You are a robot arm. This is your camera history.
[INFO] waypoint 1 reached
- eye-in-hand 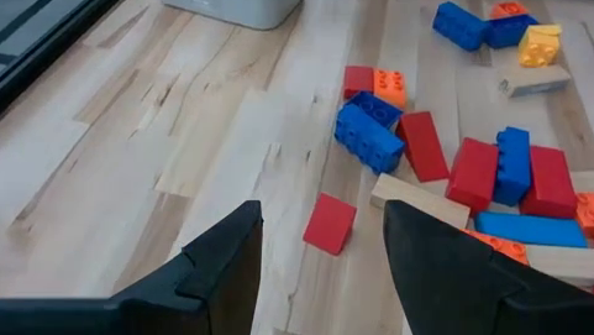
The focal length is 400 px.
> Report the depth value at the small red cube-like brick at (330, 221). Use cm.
About 31.1 cm.
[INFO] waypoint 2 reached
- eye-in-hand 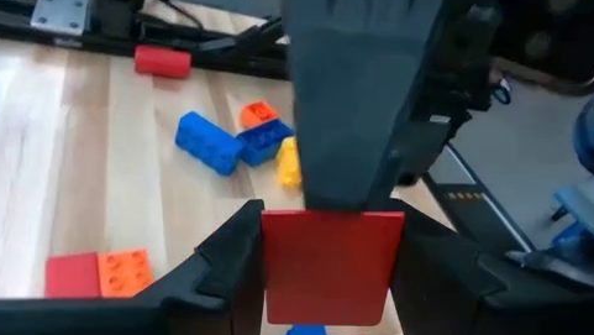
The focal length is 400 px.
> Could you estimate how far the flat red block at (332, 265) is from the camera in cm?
About 9.5 cm.
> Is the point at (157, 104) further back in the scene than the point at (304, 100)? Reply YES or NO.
YES.
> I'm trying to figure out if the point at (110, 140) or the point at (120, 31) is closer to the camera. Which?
The point at (110, 140).
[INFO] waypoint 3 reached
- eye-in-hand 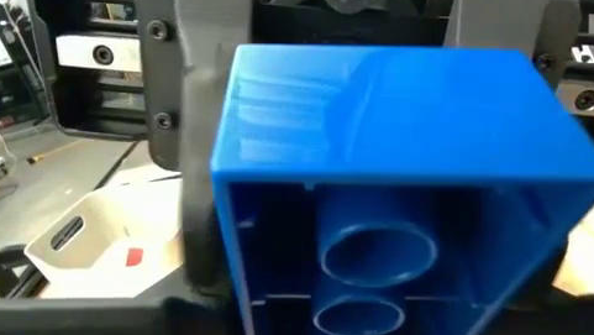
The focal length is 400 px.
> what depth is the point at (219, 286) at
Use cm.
About 6.3 cm.
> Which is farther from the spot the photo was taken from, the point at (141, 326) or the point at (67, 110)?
The point at (67, 110).
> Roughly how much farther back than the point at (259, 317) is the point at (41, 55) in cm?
About 5.6 cm.
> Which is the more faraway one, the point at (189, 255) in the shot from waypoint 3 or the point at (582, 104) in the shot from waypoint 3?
The point at (582, 104) in the shot from waypoint 3.
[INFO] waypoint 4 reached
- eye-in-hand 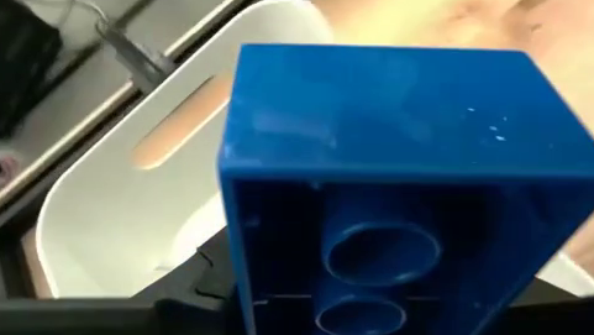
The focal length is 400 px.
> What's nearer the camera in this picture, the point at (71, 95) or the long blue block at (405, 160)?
The long blue block at (405, 160).
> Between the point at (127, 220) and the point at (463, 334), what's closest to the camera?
The point at (463, 334).
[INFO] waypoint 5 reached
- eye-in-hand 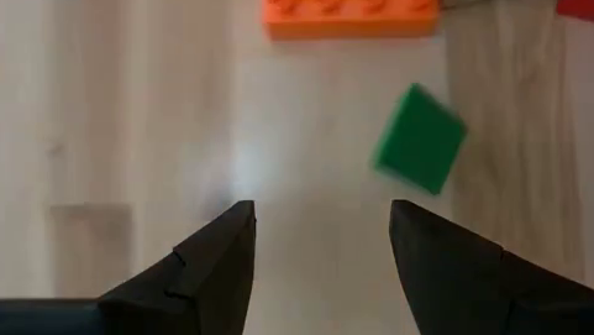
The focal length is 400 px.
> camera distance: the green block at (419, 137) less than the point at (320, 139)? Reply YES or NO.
YES.
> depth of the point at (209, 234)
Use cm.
About 8.3 cm.
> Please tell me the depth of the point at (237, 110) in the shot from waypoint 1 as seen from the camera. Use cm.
About 40.3 cm.
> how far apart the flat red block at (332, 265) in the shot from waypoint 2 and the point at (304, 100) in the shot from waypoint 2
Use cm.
About 4.0 cm.
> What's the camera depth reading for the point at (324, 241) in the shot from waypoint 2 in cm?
About 9.2 cm.
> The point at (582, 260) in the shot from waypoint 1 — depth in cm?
About 29.7 cm.
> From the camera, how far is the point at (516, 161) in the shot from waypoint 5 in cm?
About 15.7 cm.
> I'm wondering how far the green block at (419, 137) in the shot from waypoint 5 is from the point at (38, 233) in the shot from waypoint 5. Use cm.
About 16.1 cm.
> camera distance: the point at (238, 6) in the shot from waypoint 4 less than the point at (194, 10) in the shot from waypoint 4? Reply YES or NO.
YES.
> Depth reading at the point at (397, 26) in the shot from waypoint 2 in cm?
About 8.4 cm.
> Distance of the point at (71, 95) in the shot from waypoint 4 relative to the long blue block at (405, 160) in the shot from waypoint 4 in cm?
About 180.6 cm.
